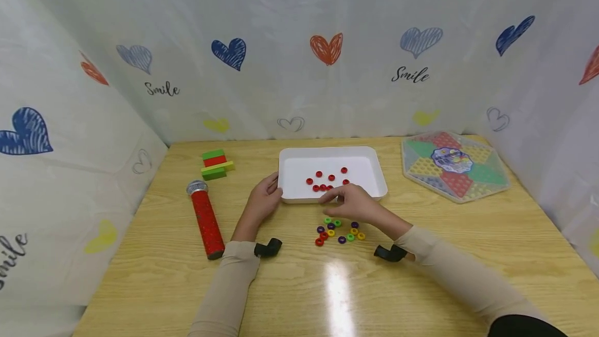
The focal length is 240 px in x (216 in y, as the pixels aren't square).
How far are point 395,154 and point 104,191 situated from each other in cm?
74.6

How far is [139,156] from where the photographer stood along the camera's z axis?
0.612 metres

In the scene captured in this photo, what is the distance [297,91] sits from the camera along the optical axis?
0.602 m

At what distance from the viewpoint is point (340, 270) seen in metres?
0.495

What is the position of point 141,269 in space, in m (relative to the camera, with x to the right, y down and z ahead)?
(-0.334, 0.237, 0.501)

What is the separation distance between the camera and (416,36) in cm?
50.7

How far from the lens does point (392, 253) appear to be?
1.530 ft

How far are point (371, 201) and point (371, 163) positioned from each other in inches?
8.86

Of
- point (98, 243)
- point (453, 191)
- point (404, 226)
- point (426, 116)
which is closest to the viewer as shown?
point (404, 226)

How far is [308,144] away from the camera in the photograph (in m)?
0.756

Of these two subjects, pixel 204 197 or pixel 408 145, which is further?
pixel 408 145

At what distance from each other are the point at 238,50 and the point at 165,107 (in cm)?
28.1

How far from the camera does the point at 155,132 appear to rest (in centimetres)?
71.2

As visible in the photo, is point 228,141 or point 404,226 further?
point 228,141

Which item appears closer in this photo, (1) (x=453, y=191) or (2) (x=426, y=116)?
(1) (x=453, y=191)

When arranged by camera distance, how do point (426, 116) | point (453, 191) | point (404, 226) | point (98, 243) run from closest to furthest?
1. point (404, 226)
2. point (98, 243)
3. point (453, 191)
4. point (426, 116)

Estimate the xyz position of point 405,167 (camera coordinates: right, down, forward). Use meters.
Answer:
(0.297, -0.005, 0.674)

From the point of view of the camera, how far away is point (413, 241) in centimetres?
40.9

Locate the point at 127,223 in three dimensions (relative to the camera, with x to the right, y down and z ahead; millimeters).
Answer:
(-412, 145, 567)

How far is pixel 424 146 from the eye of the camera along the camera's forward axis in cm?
71.9

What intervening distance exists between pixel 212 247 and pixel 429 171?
1.920ft

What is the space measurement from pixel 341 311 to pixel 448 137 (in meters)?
0.634

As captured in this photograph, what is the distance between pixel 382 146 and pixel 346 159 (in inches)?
6.14
